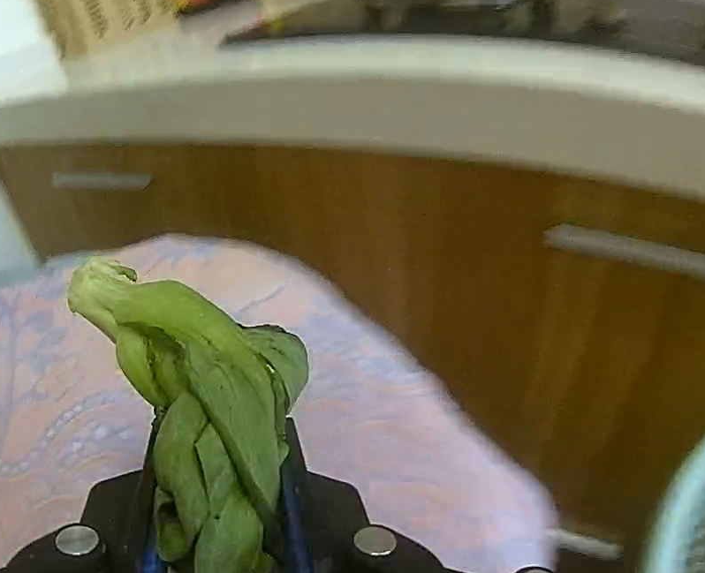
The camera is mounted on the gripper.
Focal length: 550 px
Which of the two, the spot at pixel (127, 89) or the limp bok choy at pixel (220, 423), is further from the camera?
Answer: The spot at pixel (127, 89).
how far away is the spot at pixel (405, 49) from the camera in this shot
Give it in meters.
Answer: Around 0.339 meters.
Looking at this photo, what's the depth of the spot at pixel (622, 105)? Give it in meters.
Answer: Around 0.250 meters.
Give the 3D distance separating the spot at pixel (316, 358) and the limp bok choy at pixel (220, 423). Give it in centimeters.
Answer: Around 17.4 centimeters.
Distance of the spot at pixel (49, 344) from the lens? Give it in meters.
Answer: Around 0.297 meters.
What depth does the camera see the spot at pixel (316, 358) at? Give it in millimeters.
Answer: Around 269 millimeters.
